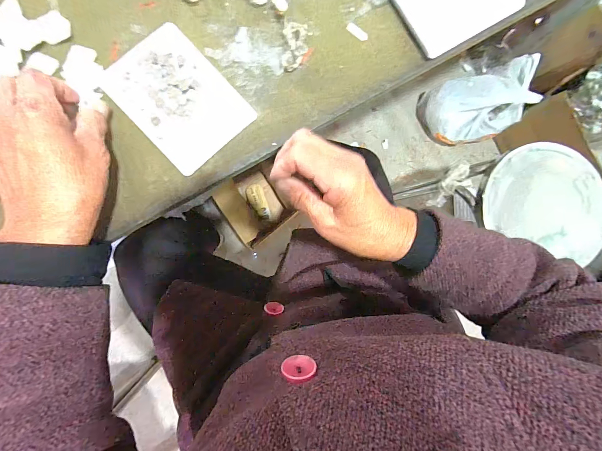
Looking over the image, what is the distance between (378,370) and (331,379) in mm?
30

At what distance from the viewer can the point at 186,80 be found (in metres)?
0.287

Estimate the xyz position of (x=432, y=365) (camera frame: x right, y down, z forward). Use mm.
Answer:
(79, 84, 168)

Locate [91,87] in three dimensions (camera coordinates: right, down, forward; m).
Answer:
(-0.204, -0.135, 0.280)

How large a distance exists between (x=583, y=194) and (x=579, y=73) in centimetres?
46.0

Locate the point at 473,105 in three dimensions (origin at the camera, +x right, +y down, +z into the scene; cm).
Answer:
(56.2, -38.9, 91.9)

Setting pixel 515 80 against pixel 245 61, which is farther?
pixel 515 80

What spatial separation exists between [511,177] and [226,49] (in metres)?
0.608

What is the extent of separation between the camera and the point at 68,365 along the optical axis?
21.0 cm

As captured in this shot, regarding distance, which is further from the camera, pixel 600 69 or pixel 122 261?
pixel 600 69

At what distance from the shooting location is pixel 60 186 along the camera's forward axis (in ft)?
0.687

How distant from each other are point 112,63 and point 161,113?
2.71 inches

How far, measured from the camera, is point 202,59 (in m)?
0.293

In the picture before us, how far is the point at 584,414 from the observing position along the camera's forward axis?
133 millimetres

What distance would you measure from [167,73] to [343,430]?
33.7cm

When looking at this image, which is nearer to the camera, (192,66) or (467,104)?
(192,66)

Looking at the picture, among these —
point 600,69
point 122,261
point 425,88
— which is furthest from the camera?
point 425,88

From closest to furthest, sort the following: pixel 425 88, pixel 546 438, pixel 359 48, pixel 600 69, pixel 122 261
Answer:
pixel 546 438 < pixel 359 48 < pixel 122 261 < pixel 600 69 < pixel 425 88

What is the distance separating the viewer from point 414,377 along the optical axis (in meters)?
0.167

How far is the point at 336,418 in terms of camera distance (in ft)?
0.551

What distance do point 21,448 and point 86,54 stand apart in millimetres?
329

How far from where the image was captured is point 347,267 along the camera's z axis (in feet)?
1.342

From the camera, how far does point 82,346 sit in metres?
0.221
